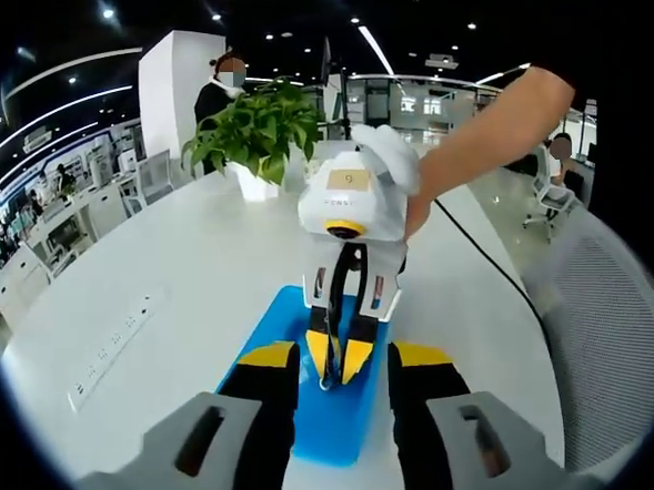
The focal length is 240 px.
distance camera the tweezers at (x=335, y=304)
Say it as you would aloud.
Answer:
nineteen centimetres
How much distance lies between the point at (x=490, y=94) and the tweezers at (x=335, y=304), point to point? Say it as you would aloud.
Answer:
six hundred fifty centimetres
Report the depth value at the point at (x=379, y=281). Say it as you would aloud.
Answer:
eighteen centimetres
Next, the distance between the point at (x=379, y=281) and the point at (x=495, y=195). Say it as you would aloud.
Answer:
three hundred thirty-seven centimetres
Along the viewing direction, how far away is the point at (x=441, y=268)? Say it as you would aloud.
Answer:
thirty-four centimetres
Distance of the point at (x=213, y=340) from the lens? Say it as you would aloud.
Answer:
twenty-six centimetres
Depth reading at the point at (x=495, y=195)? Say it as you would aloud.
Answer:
two hundred fifty-seven centimetres
